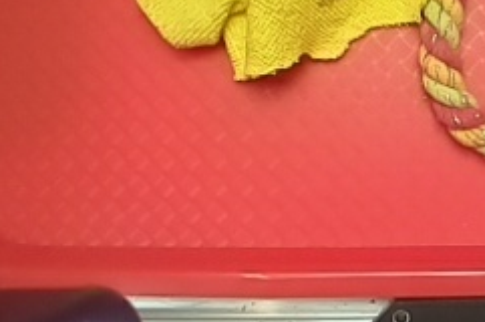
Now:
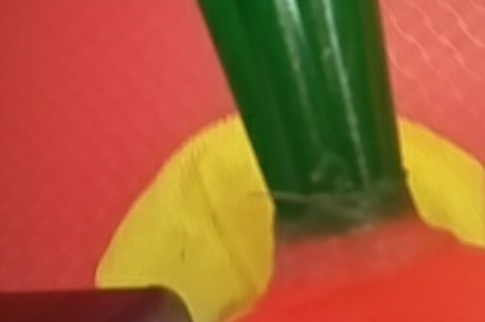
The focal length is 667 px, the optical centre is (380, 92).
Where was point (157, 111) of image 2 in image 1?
out of view
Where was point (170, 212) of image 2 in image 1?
out of view
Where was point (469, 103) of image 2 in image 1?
out of view
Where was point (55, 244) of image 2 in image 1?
out of view
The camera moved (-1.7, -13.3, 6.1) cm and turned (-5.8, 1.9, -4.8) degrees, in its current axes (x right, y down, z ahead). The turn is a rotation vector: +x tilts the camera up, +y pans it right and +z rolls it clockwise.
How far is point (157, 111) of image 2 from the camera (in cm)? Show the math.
In image 1: out of view, so can't triangulate
Depth ≈ 22.0 cm
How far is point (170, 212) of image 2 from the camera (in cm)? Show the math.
In image 1: out of view, so can't triangulate
Depth ≈ 20.4 cm
